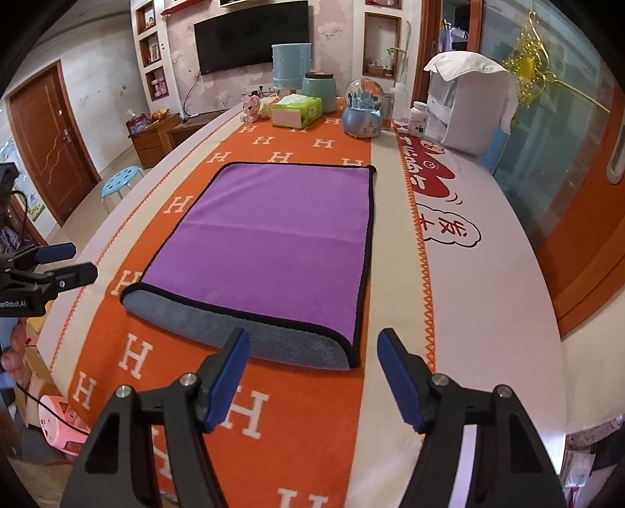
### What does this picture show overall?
Gripper jaws with blue pads face a purple cloth with one edge folded over, lying on a table in a home, with a tissue box and containers at the far end.

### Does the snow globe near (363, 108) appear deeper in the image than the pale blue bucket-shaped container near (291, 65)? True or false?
False.

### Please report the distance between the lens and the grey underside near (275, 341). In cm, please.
About 21.1 centimetres.

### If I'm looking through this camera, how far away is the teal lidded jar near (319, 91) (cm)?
About 56.5 centimetres.

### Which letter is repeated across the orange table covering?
A white letter H is repeated across it.

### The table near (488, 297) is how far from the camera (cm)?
About 25.3 centimetres.

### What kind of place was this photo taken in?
It was taken in a living area of a home, with a wall-mounted TV and wooden doors.

